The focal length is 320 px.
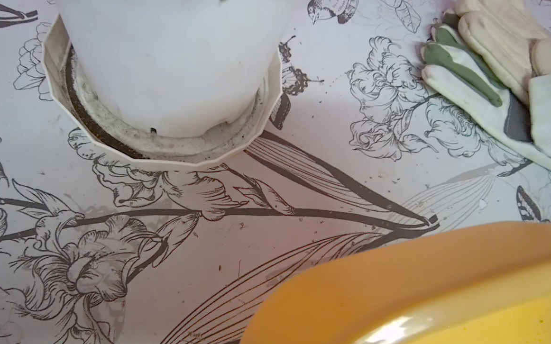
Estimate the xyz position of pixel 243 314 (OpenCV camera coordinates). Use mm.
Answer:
(-21, 83, 191)

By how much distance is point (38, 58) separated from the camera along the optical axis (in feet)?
0.719

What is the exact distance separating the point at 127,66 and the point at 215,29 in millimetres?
52

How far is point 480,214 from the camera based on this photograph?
281mm

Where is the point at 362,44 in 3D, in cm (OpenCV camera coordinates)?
(8.1, -11.3, 32.4)

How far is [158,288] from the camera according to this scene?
0.183m

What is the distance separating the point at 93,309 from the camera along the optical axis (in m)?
0.168

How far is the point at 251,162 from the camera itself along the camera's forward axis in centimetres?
23.6

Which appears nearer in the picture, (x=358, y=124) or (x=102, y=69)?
(x=102, y=69)

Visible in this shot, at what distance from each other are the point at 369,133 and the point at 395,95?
5.4 centimetres

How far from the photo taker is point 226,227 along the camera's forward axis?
21.1cm

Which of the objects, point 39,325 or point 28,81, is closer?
point 39,325

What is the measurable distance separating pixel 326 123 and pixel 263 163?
0.067m

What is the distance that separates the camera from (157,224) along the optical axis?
0.649ft

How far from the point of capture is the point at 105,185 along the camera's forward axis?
0.197 metres

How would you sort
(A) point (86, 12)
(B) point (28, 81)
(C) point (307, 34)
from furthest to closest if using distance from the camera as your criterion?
1. (C) point (307, 34)
2. (B) point (28, 81)
3. (A) point (86, 12)

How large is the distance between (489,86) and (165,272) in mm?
328

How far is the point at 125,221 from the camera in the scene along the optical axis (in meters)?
0.192

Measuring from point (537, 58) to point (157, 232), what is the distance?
1.289 ft

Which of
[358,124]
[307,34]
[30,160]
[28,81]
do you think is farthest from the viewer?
[307,34]

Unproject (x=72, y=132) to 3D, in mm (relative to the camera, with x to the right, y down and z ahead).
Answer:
(-136, -24, 205)

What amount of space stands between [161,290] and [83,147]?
10.3 cm

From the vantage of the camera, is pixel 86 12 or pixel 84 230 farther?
pixel 84 230
